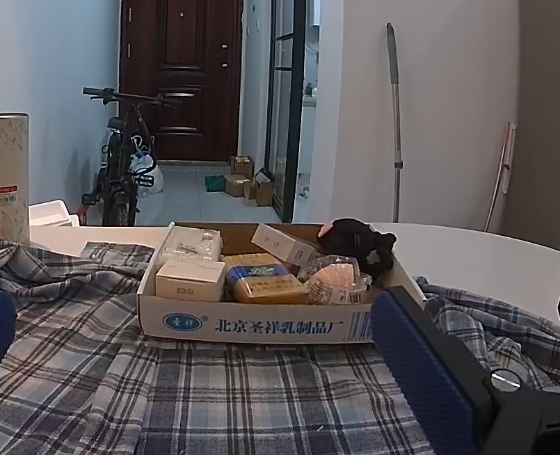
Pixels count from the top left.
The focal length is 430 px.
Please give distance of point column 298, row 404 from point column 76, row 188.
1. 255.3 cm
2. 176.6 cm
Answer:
1
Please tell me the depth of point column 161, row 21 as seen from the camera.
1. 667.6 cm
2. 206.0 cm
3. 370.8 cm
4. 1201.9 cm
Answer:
3
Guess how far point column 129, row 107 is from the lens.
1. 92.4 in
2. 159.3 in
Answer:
1
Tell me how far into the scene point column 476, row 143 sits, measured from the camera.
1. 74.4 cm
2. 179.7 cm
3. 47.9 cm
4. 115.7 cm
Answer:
2
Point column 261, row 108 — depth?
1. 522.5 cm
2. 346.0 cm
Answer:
2
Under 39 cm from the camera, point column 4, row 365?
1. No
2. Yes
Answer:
2
